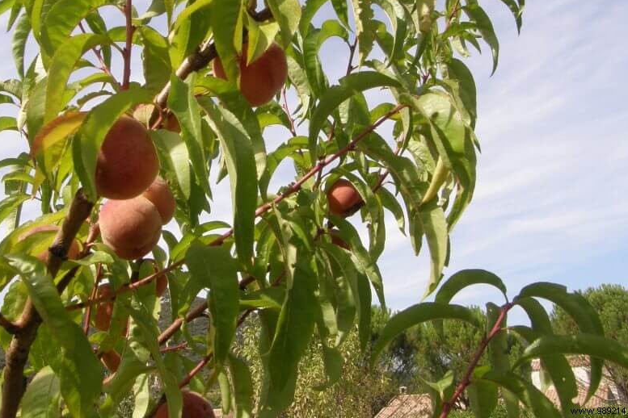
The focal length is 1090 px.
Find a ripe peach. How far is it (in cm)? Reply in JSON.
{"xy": [126, 160], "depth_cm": 91.1}
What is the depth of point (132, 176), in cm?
91.9
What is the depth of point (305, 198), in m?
1.163
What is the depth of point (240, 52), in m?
0.916
